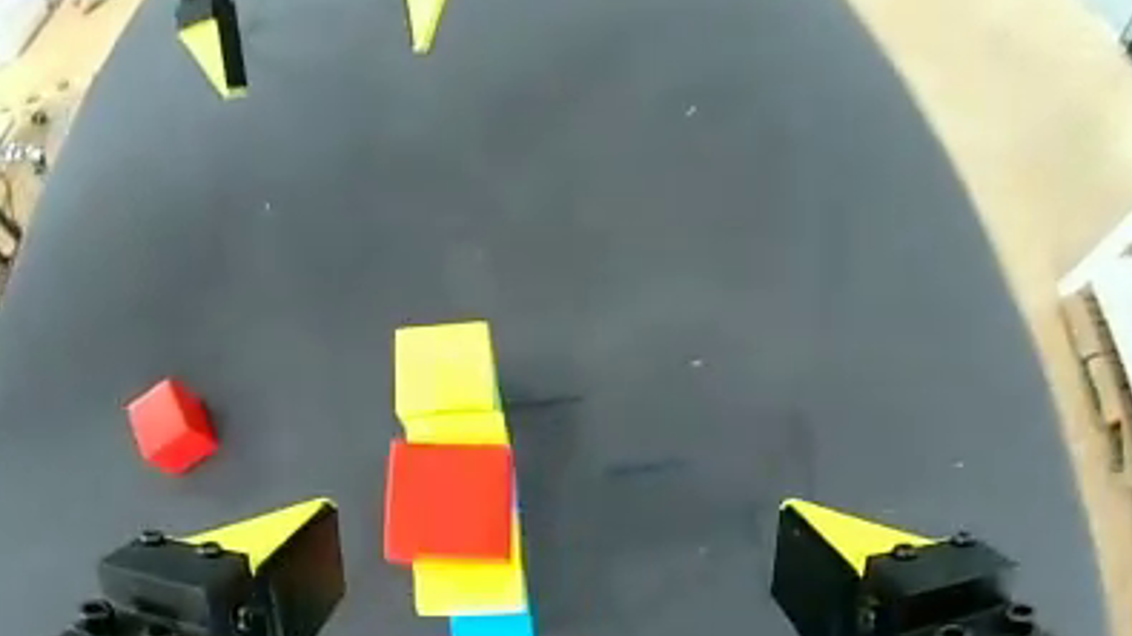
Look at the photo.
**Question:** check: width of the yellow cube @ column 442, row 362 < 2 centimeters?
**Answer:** No

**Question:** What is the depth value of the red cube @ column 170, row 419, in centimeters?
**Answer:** 22.9

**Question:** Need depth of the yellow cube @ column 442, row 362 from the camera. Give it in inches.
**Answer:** 7.4

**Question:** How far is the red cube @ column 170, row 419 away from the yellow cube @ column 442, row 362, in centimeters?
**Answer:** 15.6

